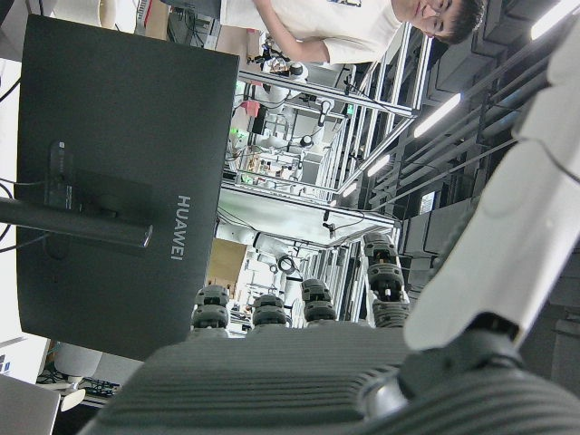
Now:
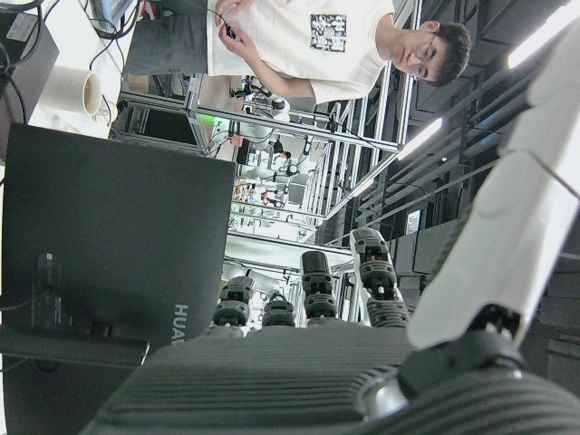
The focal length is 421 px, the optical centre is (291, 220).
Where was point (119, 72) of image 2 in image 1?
[134, 5]
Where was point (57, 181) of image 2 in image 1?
[71, 70]
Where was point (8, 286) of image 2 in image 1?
[23, 171]
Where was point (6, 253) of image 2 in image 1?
[23, 140]
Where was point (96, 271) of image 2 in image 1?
[105, 160]
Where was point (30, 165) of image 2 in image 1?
[46, 53]
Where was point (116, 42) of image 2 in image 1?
out of view
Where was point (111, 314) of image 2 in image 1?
[117, 203]
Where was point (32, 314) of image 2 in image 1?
[45, 201]
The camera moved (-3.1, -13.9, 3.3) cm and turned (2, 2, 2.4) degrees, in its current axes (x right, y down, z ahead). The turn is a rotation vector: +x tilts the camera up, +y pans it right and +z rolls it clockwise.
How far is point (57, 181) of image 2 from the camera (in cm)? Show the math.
In image 1: (71, 70)
Lens distortion: small
With the camera's turn undone = (71, 70) rotated by (-2, -2, -2.4) degrees = (49, 93)
Shift in y = 93 - 181 = -88 px
Pixels from centre = 93 - 220 = -127 px
Depth = (focal length * move down - pixels from centre * move ahead) / shift = (421 * (-13.9) - (-127) * 3.3) / (-88) = (-5851.9 - (-419.1)) / (-88) = -5432.8 / (-88) = 61.7 cm
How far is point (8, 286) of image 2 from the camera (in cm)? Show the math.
In image 1: (23, 171)
Lens distortion: small
With the camera's turn undone = (23, 171) rotated by (-2, -2, -2.4) degrees = (1, 197)
Shift in y = 197 - 286 = -89 px
Pixels from centre = 197 - 220 = -23 px
Depth = (focal length * move down - pixels from centre * move ahead) / shift = (421 * (-13.9) - (-23) * 3.3) / (-89) = (-5851.9 - (-75.9)) / (-89) = -5776 / (-89) = 64.9 cm
